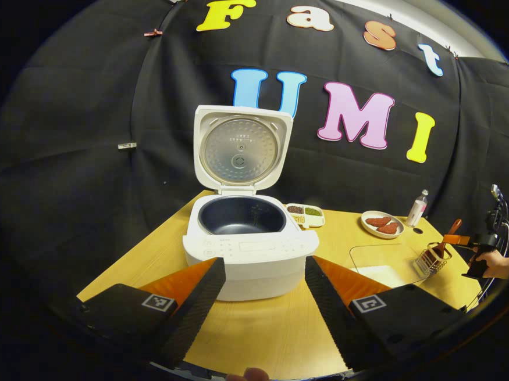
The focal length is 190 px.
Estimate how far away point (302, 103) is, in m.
0.71
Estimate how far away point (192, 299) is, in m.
0.08
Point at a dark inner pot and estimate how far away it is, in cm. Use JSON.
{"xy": [237, 214], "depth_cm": 51.1}
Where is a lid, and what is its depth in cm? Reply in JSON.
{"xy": [240, 133], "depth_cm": 41.9}
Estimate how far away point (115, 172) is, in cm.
67.6
